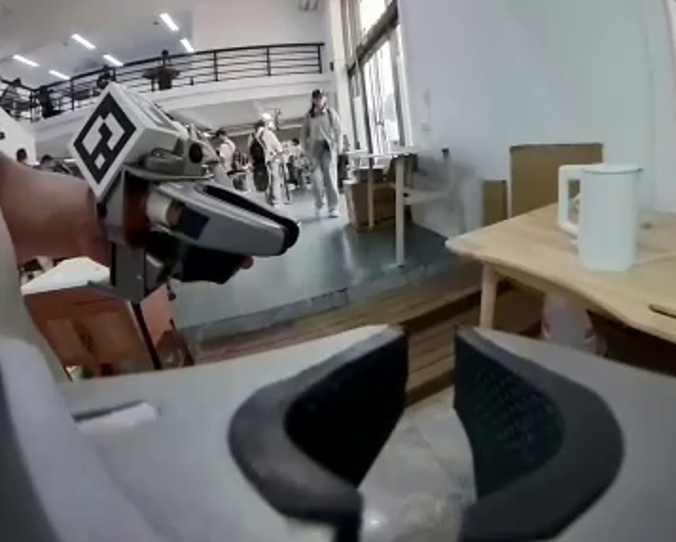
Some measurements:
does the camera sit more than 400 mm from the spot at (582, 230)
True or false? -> true
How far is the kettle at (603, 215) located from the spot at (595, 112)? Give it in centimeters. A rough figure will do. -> approx. 88 cm
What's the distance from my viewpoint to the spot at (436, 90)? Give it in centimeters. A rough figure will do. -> approx. 199 cm
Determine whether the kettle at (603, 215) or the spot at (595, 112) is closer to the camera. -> the kettle at (603, 215)
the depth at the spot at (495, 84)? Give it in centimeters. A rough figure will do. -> approx. 134 cm
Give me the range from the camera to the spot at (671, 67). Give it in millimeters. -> approx. 386 mm
